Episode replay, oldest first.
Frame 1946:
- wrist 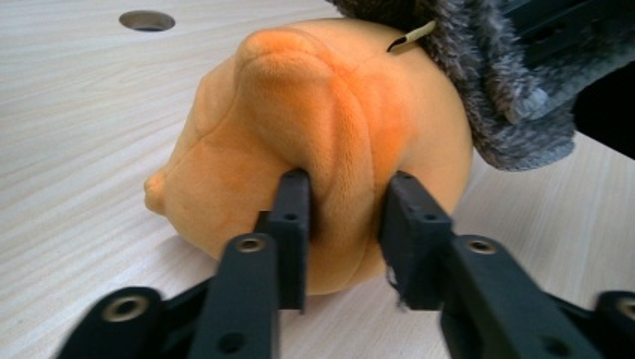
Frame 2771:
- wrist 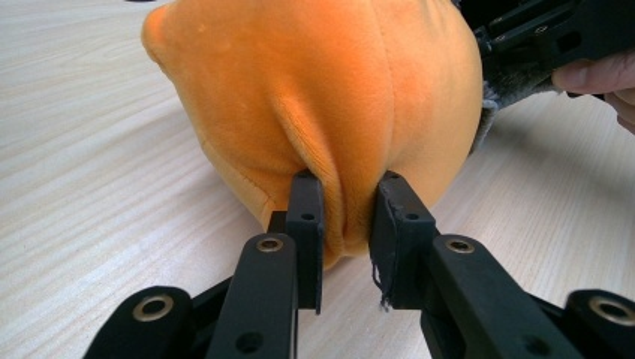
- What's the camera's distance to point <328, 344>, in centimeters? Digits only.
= 12.8
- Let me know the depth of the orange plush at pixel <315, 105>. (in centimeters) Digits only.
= 8.6
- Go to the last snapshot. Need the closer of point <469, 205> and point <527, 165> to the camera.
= point <469, 205>
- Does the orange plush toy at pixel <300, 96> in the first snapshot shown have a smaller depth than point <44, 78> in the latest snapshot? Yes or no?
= yes
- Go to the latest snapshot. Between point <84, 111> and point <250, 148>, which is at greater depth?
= point <84, 111>
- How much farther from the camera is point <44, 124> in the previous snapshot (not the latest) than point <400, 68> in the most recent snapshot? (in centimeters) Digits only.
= 9.4
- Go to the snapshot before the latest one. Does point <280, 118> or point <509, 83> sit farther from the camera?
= point <509, 83>
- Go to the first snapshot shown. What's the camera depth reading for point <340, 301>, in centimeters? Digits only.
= 16.1
